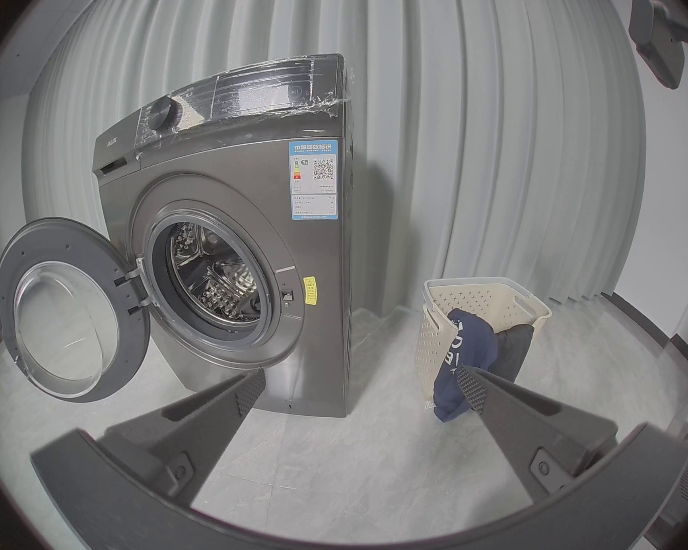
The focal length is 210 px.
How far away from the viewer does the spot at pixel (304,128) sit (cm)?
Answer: About 23.3 centimetres.
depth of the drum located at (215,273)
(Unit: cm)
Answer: About 70.9 centimetres from the camera.
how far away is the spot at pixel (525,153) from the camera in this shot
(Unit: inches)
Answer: Around 24.0 inches.
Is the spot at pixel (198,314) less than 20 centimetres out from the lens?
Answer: Nope
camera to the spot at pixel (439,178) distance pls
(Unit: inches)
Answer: Depth: 28.6 inches.
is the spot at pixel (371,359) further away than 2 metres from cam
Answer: Nope
